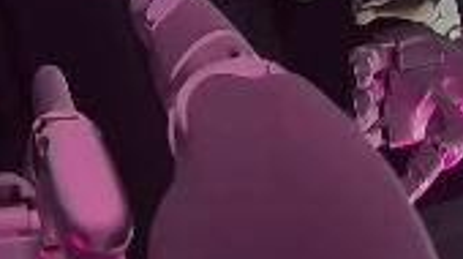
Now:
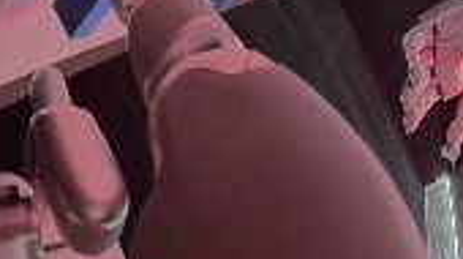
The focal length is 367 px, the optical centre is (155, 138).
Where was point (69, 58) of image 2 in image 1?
out of view
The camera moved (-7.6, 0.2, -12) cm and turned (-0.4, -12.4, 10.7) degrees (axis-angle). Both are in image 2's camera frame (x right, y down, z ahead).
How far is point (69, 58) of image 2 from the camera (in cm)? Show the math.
Same point in image 1: out of view, so can't triangulate
Estimated depth ~ 25.8 cm
